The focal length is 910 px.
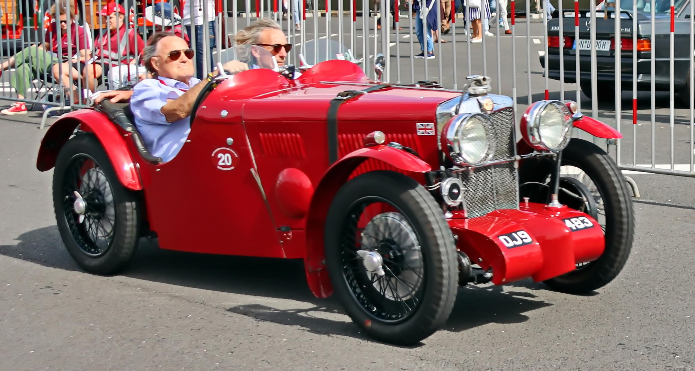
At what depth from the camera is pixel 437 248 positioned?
3.60 metres

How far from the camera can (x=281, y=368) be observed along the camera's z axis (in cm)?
367

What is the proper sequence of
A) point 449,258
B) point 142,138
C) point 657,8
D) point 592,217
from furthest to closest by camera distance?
point 657,8 > point 142,138 > point 592,217 > point 449,258

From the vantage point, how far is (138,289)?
4.88 meters

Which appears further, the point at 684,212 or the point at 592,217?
the point at 684,212

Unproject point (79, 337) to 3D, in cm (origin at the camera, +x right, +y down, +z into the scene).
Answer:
(-121, 69, 411)

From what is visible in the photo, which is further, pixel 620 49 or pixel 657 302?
pixel 620 49

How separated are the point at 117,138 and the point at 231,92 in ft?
2.73

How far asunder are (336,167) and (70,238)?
2107 millimetres

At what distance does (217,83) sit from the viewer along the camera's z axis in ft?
15.5

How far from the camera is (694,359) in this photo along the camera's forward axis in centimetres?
365

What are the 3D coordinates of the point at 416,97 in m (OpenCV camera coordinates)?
(0.32, -0.40, 4.14)

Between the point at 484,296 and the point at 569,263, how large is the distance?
27.8 inches

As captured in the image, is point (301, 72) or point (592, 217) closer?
point (592, 217)

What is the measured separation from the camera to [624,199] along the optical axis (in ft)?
14.0

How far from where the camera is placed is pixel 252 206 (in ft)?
14.8

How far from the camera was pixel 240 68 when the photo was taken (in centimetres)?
500

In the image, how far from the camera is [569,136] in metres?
4.29

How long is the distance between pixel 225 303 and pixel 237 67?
1315 millimetres

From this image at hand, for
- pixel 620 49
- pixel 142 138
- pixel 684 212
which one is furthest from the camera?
pixel 620 49

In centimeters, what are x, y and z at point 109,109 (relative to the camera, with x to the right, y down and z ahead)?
(-137, -44, 523)

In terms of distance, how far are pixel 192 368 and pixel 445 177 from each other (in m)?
1.34

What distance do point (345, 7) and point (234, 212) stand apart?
13.7 feet
